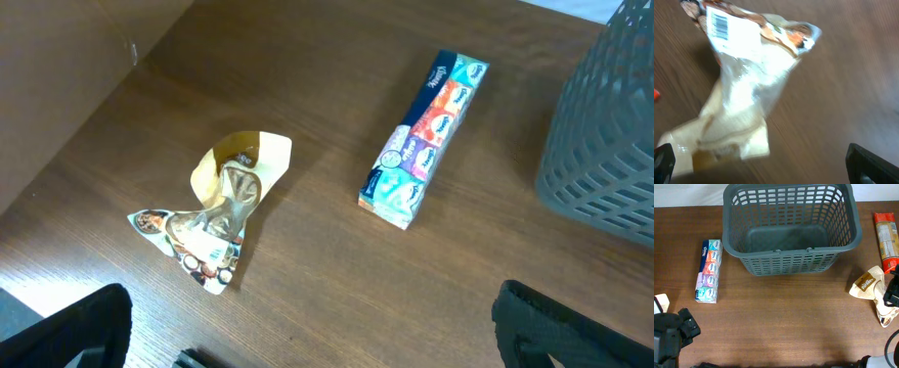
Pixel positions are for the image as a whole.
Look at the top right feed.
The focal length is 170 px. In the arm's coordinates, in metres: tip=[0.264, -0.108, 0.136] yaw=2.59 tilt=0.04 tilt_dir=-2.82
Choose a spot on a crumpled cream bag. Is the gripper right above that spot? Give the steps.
Crumpled cream bag: at (738, 87)
Where the gripper would land: (760, 96)
Gap right in the image ≈ -0.020 m
Gap up in the image ≈ 0.013 m
Image right, in the arm's axes = (cos(yaw), sin(yaw)) = (cos(2.59), sin(2.59)) = (-0.852, 0.524)
Image up, in the arm's axes = (-sin(yaw), cos(yaw)) = (-0.524, -0.852)
Move = gap right × image right + gap up × image up = -0.020 × (-0.852, 0.524) + 0.013 × (-0.524, -0.852) = (0.010, -0.022) m
Target = tip + move = (0.264, -0.108) + (0.010, -0.022) = (0.274, -0.130) m
Length of the move = √(0.010² + (-0.022)²) = 0.024 m
Lined up (within 0.02 m)? 0.024 ≥ 0.02, so no
